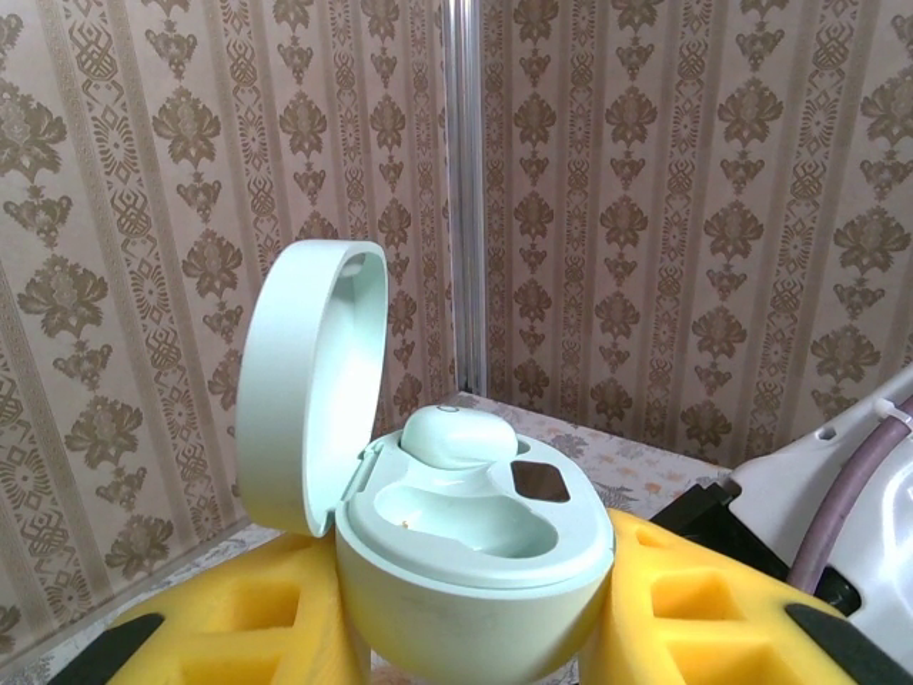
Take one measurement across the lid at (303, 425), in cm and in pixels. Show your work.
Physical size ≈ 3.6 cm
Edge pixels: (291, 530), (327, 241)
Apparent size = √((327 − 291)² + (530 − 241)²) = 291 px
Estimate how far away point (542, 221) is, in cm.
83.5
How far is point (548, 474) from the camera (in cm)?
9.0
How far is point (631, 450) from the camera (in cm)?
75.8
